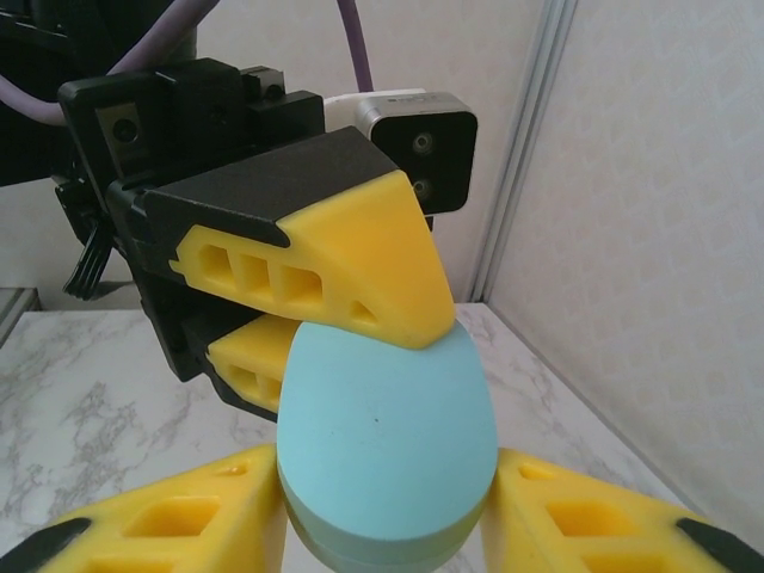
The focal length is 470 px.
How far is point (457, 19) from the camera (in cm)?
67.2
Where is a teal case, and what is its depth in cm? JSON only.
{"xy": [384, 436], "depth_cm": 8.1}
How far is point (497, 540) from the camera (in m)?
0.076
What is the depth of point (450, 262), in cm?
87.9
